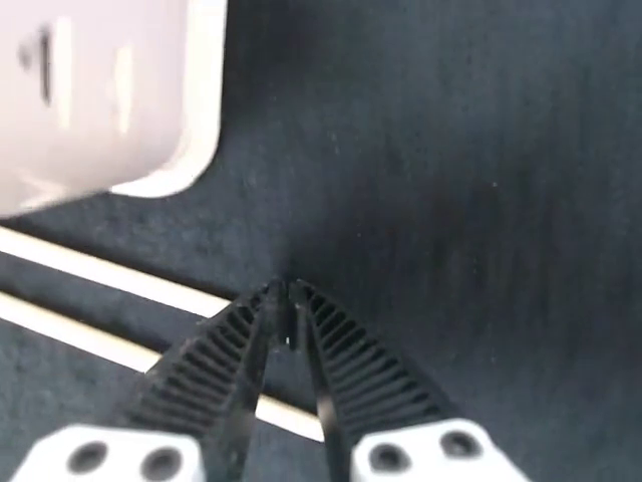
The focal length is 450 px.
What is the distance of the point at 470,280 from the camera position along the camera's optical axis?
0.395 ft

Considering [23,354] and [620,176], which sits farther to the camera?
[23,354]

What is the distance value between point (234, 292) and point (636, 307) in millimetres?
106

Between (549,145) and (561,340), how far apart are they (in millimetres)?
52

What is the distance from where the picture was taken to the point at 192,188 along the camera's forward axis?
123mm

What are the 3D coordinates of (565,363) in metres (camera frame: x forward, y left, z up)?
(0.123, -0.067, -0.035)

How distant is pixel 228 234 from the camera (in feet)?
0.409

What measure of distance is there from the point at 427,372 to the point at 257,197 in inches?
2.66

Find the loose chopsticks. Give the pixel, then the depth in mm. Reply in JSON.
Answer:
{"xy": [109, 273], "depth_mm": 130}

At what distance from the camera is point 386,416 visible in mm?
86

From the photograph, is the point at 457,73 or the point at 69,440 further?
the point at 457,73

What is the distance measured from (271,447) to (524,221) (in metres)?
0.095

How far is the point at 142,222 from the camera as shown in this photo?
126mm

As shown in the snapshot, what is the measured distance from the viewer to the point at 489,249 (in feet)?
0.388

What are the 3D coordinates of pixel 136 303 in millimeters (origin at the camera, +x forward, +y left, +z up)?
(130, 51, -20)

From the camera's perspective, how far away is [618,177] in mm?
110

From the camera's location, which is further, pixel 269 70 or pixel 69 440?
pixel 269 70

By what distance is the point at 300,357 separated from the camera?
131mm
